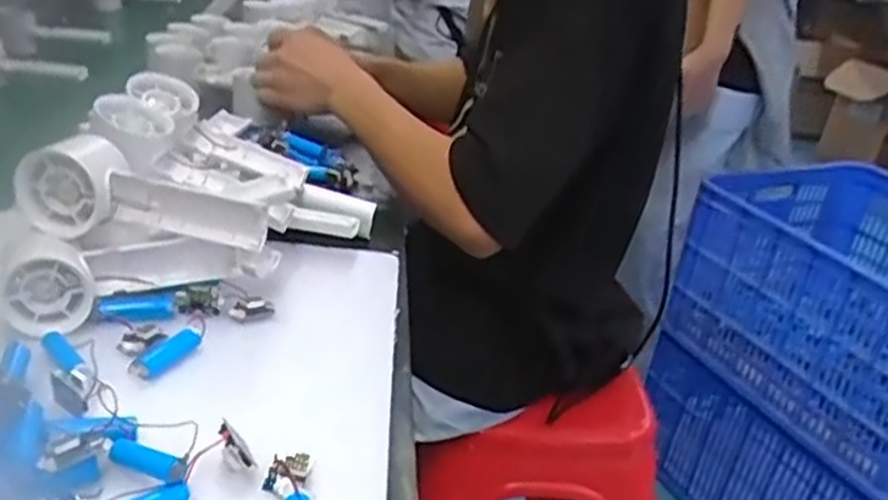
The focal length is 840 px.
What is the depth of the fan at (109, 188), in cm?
54.3
